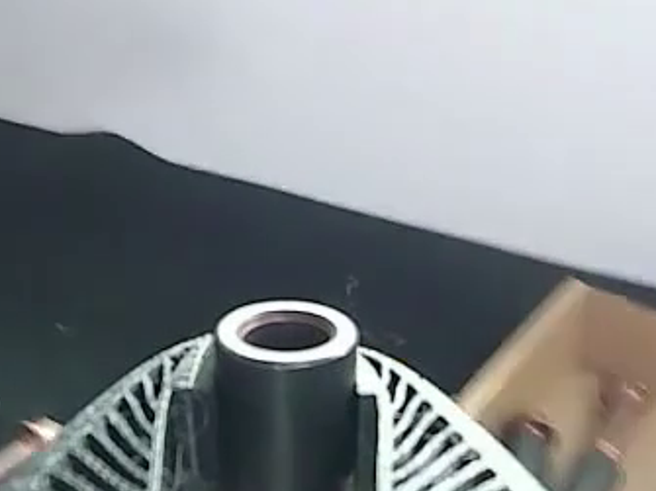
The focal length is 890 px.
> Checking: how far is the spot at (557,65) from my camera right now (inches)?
It's 18.5 in away.
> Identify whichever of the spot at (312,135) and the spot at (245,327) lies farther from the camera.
The spot at (312,135) is deeper.
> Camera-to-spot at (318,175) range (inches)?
Its depth is about 21.6 in.
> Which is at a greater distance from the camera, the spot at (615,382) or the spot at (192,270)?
That would be the spot at (192,270).
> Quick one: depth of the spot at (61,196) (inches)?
Maybe 21.3 in.
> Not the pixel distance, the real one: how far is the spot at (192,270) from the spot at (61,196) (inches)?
Somewhere around 4.7 in.
